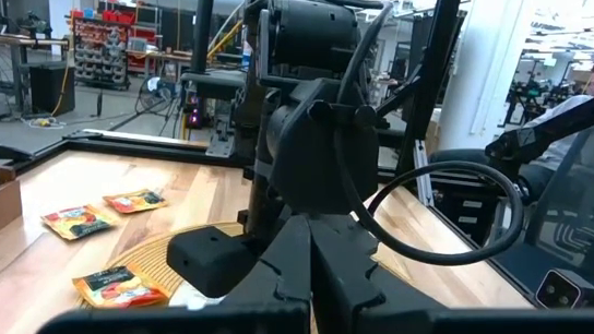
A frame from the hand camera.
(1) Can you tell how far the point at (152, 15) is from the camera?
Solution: Seen from the camera, the point at (152, 15) lies at a depth of 3901 mm.
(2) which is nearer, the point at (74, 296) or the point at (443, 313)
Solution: Between the point at (74, 296) and the point at (443, 313), the lens is nearest to the point at (443, 313).
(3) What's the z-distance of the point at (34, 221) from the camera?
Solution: The range from the camera to the point at (34, 221) is 442 mm.
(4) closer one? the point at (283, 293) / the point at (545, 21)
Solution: Of the point at (283, 293) and the point at (545, 21), nearest the camera position is the point at (283, 293).
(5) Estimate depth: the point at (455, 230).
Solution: The point at (455, 230) sits 609 mm from the camera.
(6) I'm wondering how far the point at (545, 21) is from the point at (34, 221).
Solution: The straight-line distance between the point at (34, 221) and the point at (545, 21) is 4726 mm.
